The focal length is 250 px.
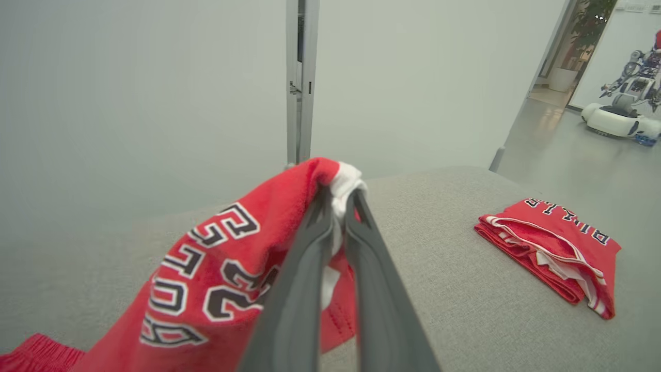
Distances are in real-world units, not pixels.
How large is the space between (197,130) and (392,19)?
2.099 ft

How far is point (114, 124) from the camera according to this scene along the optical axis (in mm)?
584

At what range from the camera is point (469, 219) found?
453 mm

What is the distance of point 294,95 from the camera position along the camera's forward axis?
73.8cm

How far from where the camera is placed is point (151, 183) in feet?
2.255

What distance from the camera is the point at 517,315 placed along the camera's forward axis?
0.989ft

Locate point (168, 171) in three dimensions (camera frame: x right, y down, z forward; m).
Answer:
(-0.450, -0.016, 0.692)

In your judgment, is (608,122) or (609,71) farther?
(609,71)

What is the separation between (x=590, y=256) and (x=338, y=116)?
0.671m

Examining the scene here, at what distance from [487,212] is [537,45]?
3.149 ft

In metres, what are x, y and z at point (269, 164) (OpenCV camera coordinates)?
(-0.195, -0.043, 0.811)

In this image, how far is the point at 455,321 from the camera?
28.6 centimetres

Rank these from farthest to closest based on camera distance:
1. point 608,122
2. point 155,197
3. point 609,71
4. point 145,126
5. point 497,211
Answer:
point 609,71
point 608,122
point 155,197
point 145,126
point 497,211

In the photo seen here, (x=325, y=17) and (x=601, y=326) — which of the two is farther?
(x=325, y=17)

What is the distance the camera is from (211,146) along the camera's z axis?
0.708 metres

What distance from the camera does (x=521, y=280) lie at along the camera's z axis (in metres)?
0.346

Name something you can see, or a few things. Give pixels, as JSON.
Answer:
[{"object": "garment", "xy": [207, 268]}]

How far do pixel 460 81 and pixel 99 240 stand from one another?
1110 millimetres
